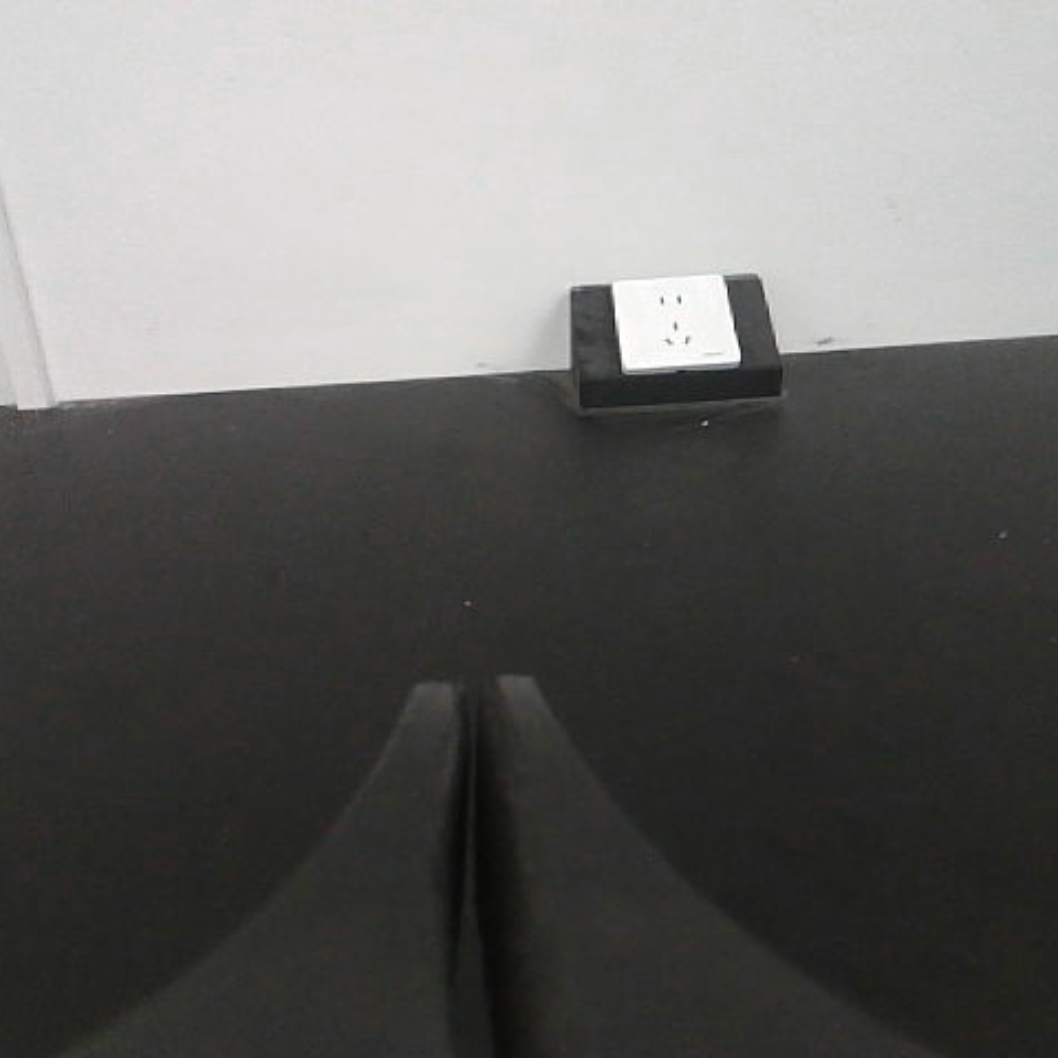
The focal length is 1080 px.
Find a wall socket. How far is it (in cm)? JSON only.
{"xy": [675, 320], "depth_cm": 80.5}
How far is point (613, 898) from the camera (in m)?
0.074
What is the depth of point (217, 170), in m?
0.802
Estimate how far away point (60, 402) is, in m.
0.873
